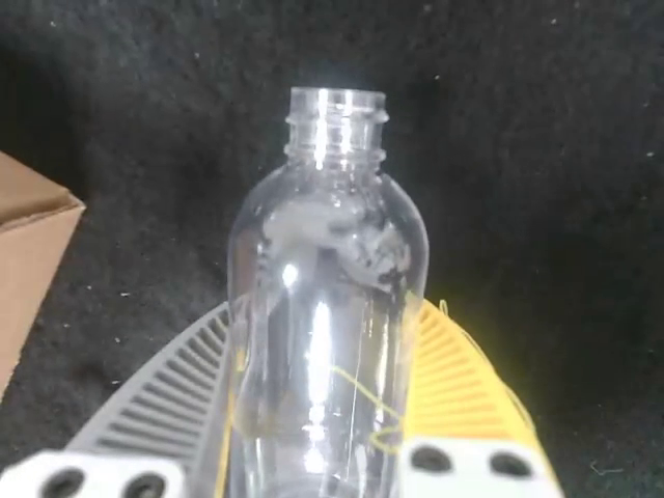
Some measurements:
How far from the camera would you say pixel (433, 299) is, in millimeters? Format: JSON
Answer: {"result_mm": 124}
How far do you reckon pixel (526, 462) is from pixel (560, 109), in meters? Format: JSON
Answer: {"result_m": 0.078}
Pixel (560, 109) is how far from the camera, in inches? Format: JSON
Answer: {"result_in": 4.3}
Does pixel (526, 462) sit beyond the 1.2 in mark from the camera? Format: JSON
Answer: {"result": true}
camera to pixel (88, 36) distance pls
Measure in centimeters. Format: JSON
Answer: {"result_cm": 11.4}
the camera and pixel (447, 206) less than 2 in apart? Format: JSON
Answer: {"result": false}
